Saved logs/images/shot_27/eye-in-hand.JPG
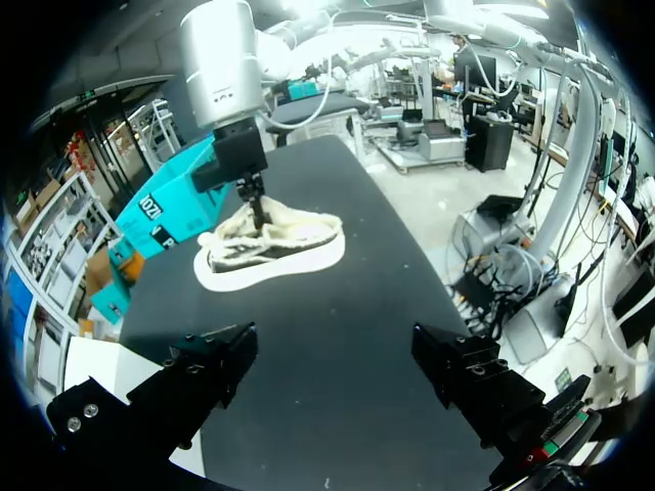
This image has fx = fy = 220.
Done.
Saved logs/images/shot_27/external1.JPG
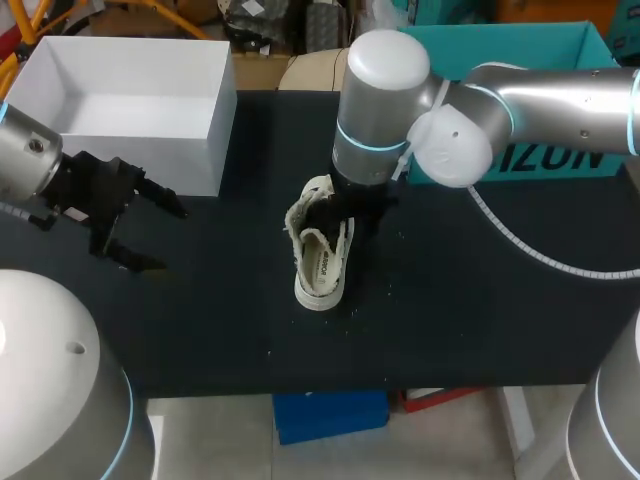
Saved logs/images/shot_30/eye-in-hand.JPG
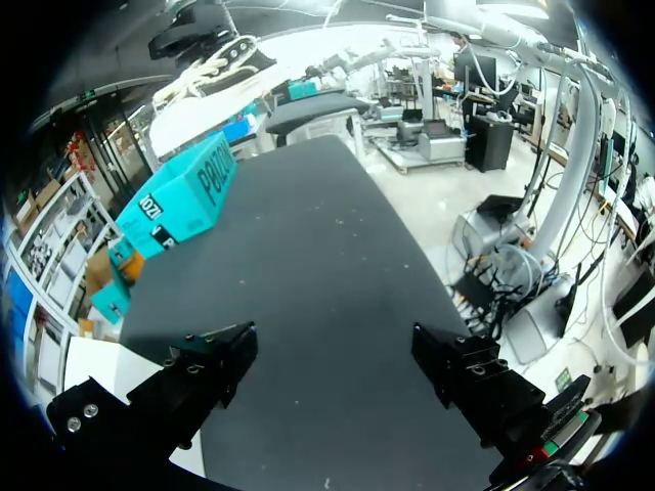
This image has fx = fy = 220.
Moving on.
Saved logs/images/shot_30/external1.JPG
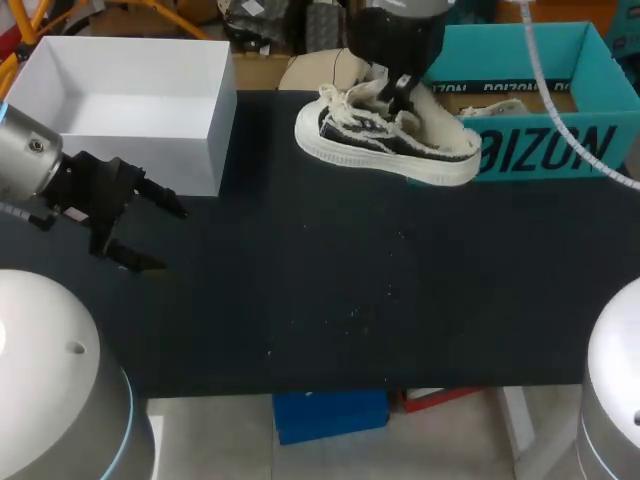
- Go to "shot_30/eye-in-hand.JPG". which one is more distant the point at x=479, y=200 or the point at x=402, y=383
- the point at x=479, y=200
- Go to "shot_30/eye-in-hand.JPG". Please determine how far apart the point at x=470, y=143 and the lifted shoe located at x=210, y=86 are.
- 2304 mm
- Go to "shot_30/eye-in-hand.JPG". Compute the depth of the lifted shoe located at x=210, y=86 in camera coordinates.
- 163 mm
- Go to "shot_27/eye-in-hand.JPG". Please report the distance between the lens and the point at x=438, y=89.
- 1621 mm
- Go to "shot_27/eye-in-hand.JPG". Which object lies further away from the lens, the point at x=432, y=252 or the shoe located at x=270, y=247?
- the point at x=432, y=252
